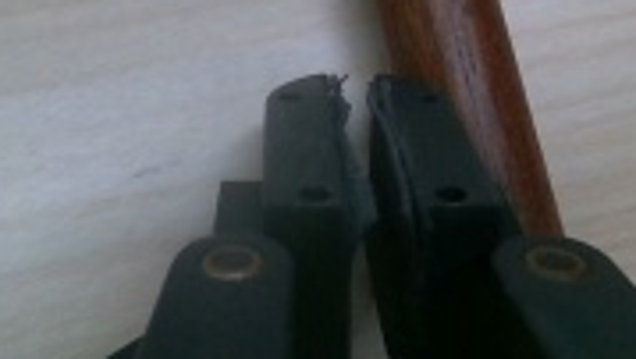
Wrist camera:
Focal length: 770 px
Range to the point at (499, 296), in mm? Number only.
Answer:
71
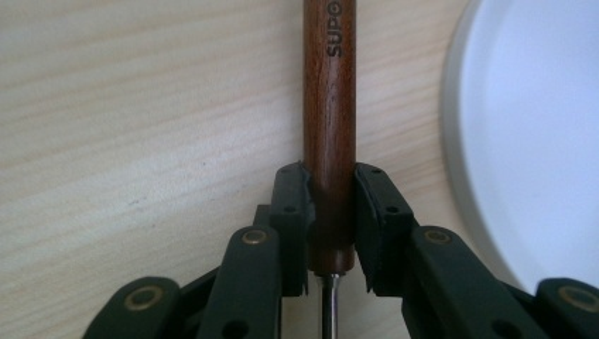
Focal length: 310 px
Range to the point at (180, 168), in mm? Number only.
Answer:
120
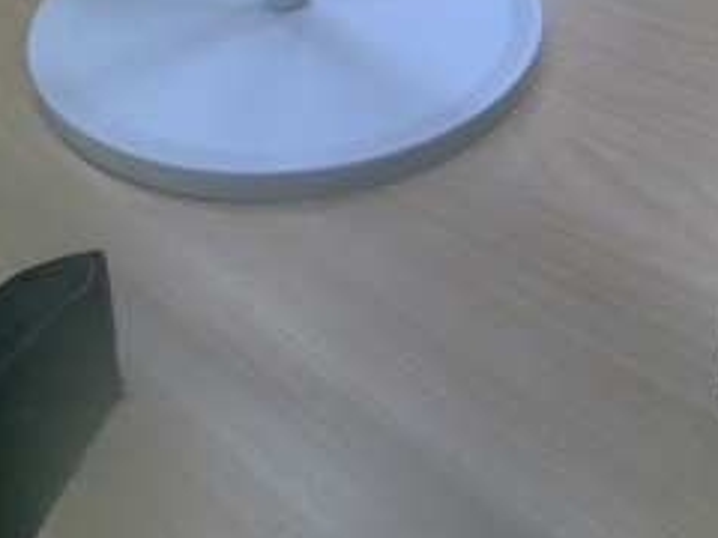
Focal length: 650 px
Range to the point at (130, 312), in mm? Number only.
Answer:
183
